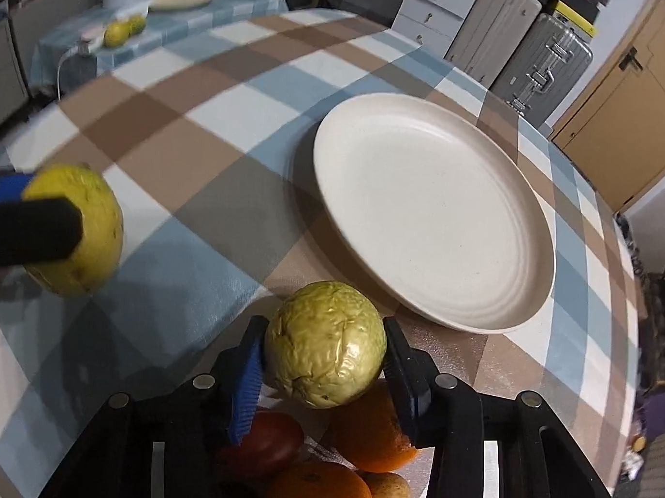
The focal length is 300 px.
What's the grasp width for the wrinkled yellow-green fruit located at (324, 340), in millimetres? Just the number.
40
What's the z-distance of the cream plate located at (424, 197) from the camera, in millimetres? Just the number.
203
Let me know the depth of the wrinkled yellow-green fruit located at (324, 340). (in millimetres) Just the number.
89
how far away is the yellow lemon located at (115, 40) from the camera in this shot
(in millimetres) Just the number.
356
